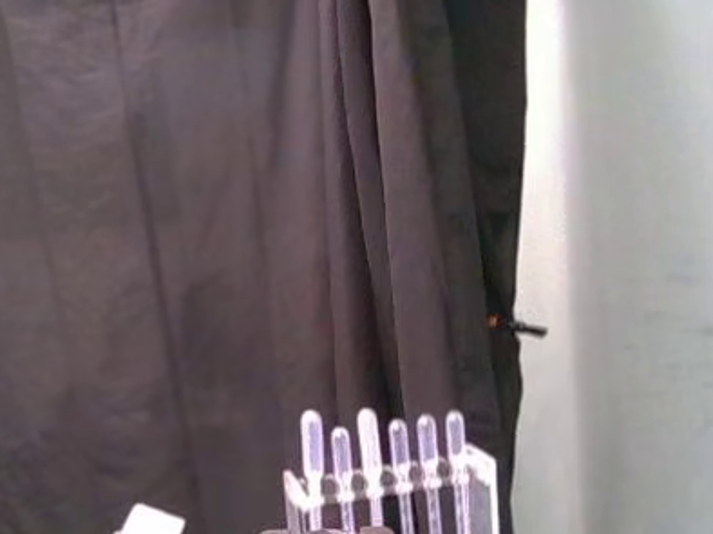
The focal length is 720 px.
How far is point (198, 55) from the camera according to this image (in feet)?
3.742

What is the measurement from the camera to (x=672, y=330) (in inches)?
38.84

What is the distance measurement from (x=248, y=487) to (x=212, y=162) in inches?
21.43

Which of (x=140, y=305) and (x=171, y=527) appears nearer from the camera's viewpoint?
(x=171, y=527)

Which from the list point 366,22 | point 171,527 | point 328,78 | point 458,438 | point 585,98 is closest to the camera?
point 171,527

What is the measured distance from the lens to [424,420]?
557mm

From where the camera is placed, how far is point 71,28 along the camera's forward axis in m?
1.144

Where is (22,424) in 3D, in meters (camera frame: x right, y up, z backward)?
(-0.580, -0.274, -1.175)

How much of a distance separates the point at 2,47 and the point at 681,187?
1.051 meters

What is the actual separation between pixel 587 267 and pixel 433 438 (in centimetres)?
71.7

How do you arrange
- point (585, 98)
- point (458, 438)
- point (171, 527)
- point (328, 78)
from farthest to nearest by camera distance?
point (585, 98), point (328, 78), point (458, 438), point (171, 527)

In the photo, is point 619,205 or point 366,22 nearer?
point 366,22

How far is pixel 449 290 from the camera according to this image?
34.77 inches

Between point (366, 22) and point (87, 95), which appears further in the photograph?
point (87, 95)

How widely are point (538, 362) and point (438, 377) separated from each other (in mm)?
574

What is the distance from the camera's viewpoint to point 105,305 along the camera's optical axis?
1162 mm

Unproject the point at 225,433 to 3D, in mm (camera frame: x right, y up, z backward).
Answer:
(-220, -279, -1166)

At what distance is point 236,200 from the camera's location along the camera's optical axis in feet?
3.773

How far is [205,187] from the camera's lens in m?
1.151

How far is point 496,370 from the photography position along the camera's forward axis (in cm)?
118.9

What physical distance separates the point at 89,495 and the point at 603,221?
95.6 centimetres

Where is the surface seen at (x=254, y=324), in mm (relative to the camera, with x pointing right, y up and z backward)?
(-169, -95, -1158)

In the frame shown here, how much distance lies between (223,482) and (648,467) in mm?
660
